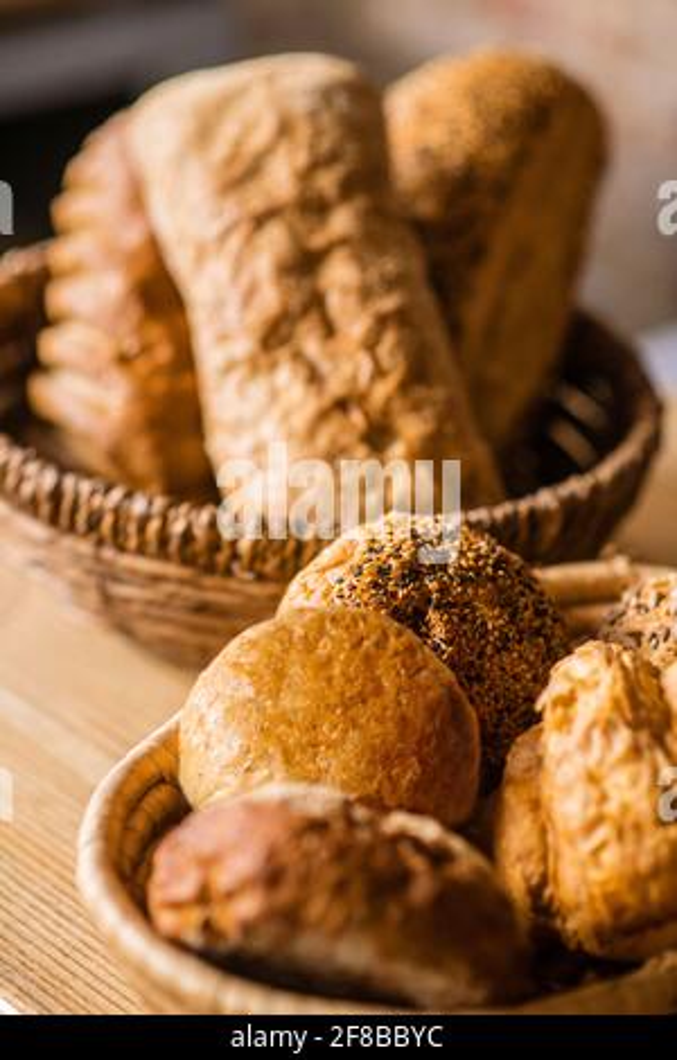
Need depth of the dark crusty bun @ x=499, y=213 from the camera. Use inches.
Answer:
Estimated at 43.9in.
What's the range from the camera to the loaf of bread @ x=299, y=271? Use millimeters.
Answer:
Close to 994mm.
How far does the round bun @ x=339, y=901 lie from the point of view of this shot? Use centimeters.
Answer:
I'd say 65.5cm.
